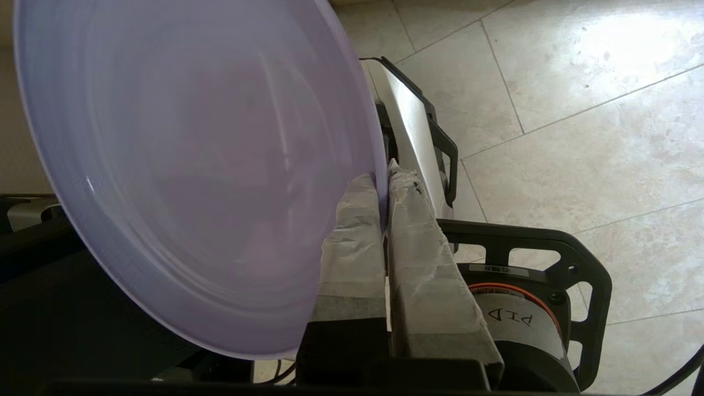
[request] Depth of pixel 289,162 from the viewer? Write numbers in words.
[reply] Eighteen centimetres
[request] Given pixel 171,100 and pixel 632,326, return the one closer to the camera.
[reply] Pixel 171,100
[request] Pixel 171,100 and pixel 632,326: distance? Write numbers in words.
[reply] One hundred thirty-seven centimetres
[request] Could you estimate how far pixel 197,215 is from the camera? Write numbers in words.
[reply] Twenty-one centimetres
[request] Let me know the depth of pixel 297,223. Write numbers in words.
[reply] Nineteen centimetres
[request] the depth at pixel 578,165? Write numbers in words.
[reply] Ninety-six centimetres
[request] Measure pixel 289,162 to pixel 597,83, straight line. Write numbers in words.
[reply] Ninety-eight centimetres
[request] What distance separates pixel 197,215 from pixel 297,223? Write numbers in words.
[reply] Seven centimetres
